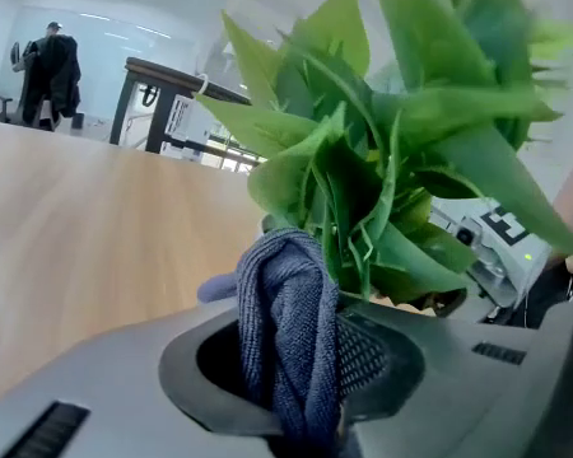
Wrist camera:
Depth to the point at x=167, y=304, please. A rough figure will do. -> 0.16 meters
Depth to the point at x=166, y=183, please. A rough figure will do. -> 0.35 meters
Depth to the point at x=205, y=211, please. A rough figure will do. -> 0.33 meters
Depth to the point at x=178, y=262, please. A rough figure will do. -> 0.20 meters
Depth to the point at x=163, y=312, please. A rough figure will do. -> 0.15 meters
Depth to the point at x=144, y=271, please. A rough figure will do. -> 0.17 meters
